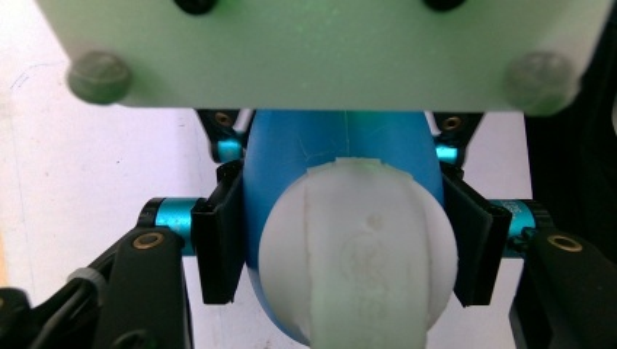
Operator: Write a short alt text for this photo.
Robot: A robot gripper's black fingers sit on either side of a blue bottle with a white cap, above a pale surface.
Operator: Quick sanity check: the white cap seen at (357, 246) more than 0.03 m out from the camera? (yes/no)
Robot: yes
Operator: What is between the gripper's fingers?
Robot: A blue bottle with a white cap
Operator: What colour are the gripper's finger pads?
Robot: Black
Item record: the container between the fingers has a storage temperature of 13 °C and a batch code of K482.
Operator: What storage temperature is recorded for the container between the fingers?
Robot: The recorded storage temperature is 13 °C.
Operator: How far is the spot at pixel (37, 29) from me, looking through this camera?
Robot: 0.30 m
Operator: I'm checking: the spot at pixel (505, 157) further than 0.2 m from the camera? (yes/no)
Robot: yes
